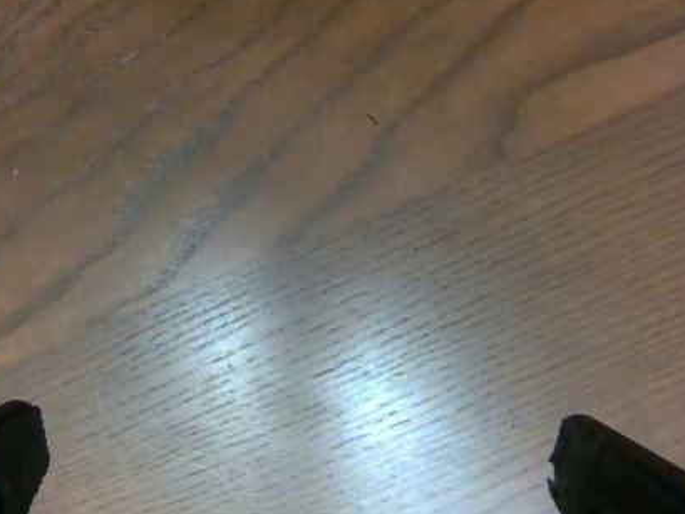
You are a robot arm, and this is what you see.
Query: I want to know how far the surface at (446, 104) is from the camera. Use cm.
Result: It's roughly 16.9 centimetres from the lens.
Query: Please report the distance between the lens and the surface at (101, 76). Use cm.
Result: Its depth is about 16.0 centimetres.
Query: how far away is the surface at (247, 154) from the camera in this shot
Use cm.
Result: Its depth is about 17.2 centimetres.
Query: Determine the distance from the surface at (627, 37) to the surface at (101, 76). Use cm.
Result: Around 15.7 centimetres, point to point.
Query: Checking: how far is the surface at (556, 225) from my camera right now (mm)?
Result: About 187 millimetres from the camera.
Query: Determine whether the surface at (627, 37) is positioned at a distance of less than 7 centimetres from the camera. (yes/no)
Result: No
